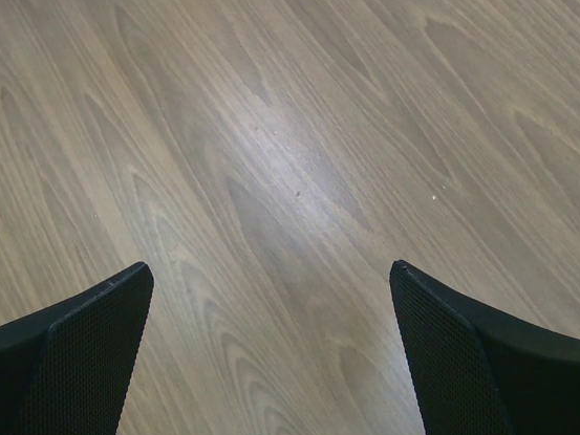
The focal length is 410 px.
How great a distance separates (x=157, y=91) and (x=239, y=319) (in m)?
0.213

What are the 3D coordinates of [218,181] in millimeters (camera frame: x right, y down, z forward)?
(-59, -29, 338)

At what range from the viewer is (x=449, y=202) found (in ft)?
1.012

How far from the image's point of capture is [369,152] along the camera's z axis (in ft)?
1.069

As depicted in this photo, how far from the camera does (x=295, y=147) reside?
335 millimetres

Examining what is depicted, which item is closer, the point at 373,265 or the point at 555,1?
the point at 373,265

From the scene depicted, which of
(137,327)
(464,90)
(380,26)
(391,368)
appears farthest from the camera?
(380,26)

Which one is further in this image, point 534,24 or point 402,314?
point 534,24

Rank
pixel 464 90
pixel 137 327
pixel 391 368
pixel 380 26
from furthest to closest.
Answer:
1. pixel 380 26
2. pixel 464 90
3. pixel 391 368
4. pixel 137 327

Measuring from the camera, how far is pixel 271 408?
0.959 feet

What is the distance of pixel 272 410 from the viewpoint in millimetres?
292

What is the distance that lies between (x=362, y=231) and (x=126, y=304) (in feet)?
0.706

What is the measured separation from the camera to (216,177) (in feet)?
1.111

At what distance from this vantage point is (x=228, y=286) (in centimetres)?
31.7

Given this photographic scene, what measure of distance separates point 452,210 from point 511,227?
0.043 m

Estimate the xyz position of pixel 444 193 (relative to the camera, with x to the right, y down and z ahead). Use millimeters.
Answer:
(116, -18, 311)

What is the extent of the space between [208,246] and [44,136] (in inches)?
7.64

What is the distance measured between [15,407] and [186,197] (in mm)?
271

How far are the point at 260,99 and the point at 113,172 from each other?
14.2 centimetres

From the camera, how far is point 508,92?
0.322 metres

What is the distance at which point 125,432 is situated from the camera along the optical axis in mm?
302

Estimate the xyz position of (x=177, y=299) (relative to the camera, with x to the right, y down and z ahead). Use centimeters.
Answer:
(-8.7, 6.4, 31.9)

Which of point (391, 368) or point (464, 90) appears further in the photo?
point (464, 90)
